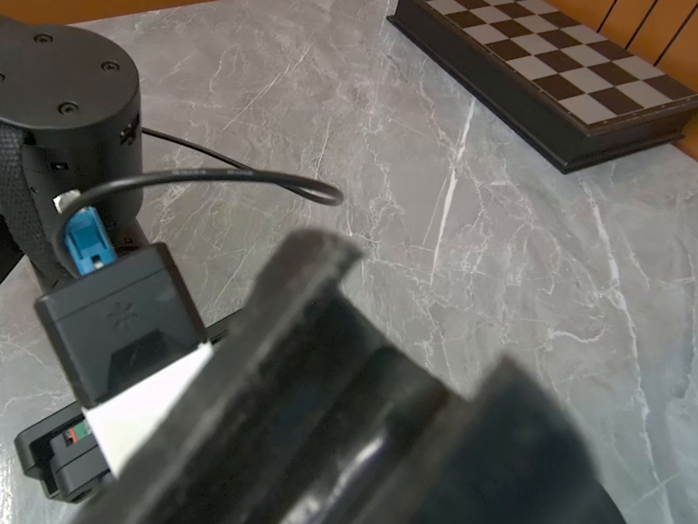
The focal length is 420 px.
Compared to point (380, 232), how much farther from the lens is point (426, 78) (mm)? A rough figure will do. Just the number. 157
What depth would a depth sensor at the camera report for point (591, 201) (mm)? A rough figure will do. Just the number. 416
Say the depth of point (399, 282). Give it in mm. A rough figure will do. Just the number. 326
I'd like to know the distance between point (451, 109) and point (399, 282). Give it in mm. A rough figure will do. Just the number. 233
Estimate how far from the lens point (578, 336) is. Give it in mm. A rough figure will do. Just the number. 325
Can you tell me whether point (451, 109) or point (558, 311) is closer to the camera? point (558, 311)
